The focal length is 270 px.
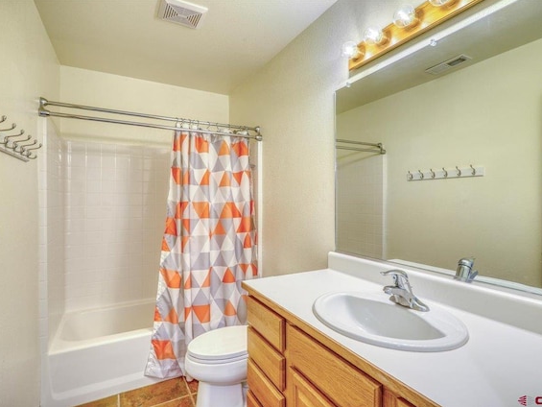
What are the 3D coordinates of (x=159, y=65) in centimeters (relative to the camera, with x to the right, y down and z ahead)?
(-92, -114, 223)

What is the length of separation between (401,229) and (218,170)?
53.1 inches

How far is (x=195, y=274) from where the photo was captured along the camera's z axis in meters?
1.92

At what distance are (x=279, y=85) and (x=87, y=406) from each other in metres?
2.49

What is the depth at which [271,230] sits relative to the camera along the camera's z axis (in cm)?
213

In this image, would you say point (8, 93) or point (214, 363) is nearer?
point (8, 93)

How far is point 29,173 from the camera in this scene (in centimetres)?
143

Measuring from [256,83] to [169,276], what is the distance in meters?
1.72

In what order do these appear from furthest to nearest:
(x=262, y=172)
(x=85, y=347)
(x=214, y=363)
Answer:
(x=262, y=172)
(x=85, y=347)
(x=214, y=363)

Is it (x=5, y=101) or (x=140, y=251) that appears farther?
(x=140, y=251)

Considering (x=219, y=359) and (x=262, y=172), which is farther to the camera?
(x=262, y=172)

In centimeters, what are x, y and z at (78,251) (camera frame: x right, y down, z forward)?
(-167, 42, 233)

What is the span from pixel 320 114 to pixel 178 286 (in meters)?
1.48

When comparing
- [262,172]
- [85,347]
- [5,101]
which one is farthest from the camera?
[262,172]

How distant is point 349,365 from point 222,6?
1.82 meters

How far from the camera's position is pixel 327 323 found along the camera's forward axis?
0.81 m

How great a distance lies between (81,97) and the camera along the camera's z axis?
90.8 inches

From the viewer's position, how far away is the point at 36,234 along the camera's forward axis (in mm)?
1557

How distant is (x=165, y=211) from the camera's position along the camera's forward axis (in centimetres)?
265

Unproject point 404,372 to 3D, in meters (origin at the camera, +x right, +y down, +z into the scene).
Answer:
(0.29, 0.36, 0.58)

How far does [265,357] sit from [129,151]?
225 cm

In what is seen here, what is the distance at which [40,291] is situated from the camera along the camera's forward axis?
160cm

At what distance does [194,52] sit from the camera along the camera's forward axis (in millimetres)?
2028
